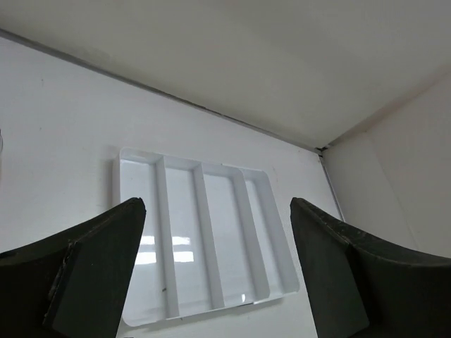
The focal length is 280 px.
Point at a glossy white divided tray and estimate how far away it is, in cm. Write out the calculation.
Position in the image: (213, 253)
Edge pixels: (200, 162), (211, 310)
Span in pixels = √((211 − 200)² + (310 − 162)²) = 148 px
Actual span ≈ 26.7 cm
Distance = focal length × actual span ÷ span in pixels = 280 × 26.7 ÷ 148 = 50.5 cm
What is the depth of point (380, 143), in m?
0.89
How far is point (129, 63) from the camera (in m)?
0.55
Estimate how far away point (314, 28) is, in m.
0.55
